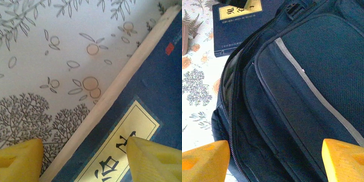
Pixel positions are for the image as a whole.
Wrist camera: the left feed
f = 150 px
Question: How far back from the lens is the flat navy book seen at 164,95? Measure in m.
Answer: 0.110

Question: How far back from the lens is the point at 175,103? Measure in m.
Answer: 0.114

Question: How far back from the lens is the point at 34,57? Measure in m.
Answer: 0.092

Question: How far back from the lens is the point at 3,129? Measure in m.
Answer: 0.087

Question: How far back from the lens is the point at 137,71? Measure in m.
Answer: 0.100

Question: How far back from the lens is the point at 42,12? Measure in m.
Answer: 0.093

